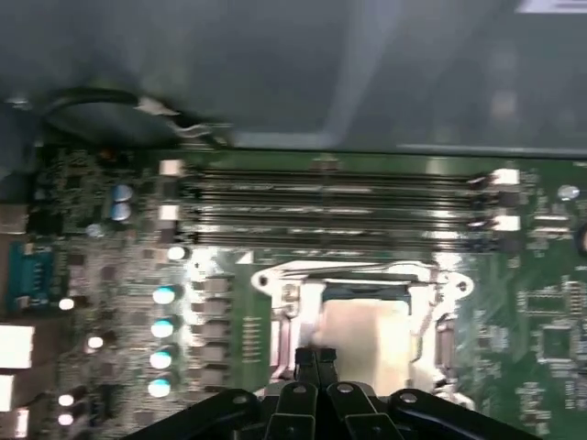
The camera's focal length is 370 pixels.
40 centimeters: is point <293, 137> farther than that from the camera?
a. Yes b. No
b. No

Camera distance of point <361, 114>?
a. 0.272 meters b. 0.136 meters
b. 0.136 meters

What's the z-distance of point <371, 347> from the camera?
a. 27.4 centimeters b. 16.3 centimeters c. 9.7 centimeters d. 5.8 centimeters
b. 16.3 centimeters

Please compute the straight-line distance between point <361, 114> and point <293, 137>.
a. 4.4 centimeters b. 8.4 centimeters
a. 4.4 centimeters

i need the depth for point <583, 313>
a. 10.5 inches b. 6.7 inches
b. 6.7 inches

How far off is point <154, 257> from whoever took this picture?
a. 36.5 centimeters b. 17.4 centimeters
b. 17.4 centimeters

